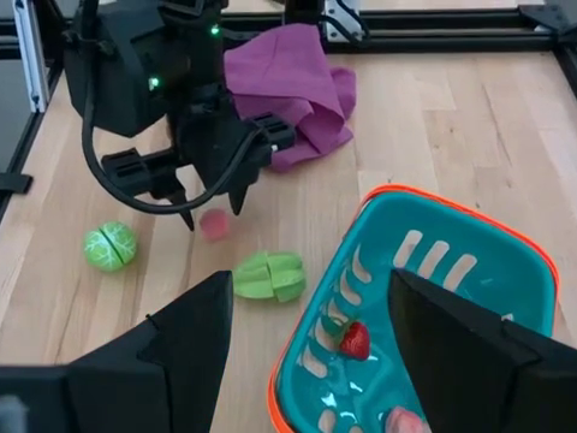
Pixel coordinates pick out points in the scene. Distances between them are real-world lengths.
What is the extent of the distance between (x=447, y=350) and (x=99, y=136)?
526mm

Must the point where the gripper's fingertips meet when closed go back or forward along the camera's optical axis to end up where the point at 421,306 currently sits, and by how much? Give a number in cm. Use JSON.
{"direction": "back", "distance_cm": 2.3}

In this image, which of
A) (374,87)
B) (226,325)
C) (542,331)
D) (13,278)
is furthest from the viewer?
(374,87)

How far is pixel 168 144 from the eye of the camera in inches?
19.35

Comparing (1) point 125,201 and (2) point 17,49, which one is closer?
(1) point 125,201

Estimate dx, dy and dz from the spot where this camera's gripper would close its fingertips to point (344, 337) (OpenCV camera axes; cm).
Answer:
(4.5, 9.2, 25.1)

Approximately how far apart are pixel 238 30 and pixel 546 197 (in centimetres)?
47.4

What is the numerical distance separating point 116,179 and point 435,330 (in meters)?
0.293

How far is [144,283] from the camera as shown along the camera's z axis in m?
0.402

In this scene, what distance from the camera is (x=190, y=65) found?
0.926ft

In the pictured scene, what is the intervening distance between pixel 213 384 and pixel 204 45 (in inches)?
10.21

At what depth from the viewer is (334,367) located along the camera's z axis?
365mm

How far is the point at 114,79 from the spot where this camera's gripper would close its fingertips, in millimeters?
200

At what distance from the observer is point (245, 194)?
0.413 metres

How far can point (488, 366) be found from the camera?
6.4cm

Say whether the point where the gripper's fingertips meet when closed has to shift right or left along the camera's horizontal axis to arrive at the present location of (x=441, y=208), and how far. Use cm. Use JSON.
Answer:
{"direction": "right", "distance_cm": 12.8}

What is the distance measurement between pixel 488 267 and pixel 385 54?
35.9cm

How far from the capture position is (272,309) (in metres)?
0.390

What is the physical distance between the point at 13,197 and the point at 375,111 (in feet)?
1.535

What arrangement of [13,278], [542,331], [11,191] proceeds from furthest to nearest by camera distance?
[11,191], [13,278], [542,331]

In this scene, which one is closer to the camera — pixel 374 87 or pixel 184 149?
pixel 184 149

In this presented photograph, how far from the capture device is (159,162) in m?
0.338

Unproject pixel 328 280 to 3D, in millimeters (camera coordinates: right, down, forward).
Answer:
(30, 49, 299)

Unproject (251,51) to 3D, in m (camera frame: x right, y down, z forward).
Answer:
(-0.047, -0.209, 0.492)

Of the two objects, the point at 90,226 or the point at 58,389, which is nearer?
the point at 58,389

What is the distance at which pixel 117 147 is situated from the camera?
49.1cm

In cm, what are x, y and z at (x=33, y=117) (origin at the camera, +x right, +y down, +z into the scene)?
(-35.0, -13.6, 51.4)
